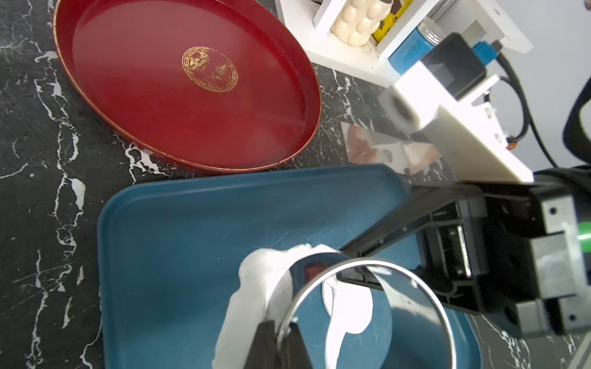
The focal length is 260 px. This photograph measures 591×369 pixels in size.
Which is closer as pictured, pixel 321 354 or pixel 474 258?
pixel 474 258

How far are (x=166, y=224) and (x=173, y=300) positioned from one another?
0.200 feet

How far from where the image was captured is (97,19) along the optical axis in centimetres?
27.9

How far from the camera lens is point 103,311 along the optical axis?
0.174m

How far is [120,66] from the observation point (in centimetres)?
26.8

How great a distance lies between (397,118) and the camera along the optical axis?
179 millimetres

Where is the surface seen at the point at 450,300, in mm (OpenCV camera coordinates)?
(95, 68, 165)

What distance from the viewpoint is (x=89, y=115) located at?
9.21 inches

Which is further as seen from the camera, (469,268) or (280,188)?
(280,188)

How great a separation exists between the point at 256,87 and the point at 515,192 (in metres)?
0.299

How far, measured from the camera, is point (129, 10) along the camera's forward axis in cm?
30.6

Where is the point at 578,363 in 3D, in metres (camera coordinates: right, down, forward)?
(0.455, 0.272, 0.443)

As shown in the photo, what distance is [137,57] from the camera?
0.283 meters

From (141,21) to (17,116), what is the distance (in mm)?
175

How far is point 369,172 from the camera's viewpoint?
388 mm

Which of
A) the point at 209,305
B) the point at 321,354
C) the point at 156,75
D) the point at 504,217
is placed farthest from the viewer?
the point at 156,75

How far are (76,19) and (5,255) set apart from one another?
23.3cm

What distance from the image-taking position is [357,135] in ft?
1.386

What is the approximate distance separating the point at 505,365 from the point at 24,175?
1.869ft

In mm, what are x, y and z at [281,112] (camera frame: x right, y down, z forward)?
(-21, -93, 357)

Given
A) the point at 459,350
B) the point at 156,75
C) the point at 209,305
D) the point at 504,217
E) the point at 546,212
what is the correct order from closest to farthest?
the point at 546,212 < the point at 504,217 < the point at 209,305 < the point at 156,75 < the point at 459,350

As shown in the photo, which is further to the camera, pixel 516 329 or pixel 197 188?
pixel 197 188

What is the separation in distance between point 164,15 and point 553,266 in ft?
1.416
